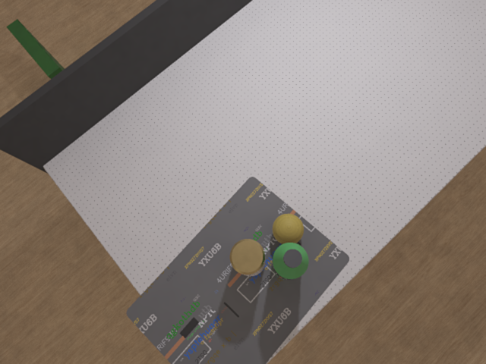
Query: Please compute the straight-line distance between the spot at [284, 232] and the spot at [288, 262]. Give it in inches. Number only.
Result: 5.8
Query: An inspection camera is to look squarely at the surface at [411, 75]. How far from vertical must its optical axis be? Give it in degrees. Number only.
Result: 0
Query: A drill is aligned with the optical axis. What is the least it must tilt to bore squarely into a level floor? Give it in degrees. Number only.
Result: 17
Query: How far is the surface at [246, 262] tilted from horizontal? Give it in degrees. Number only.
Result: 0
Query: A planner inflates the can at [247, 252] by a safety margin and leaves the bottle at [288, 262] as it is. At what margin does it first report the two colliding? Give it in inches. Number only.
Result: 0.6
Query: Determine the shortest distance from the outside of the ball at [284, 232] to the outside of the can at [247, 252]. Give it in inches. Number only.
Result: 1.5
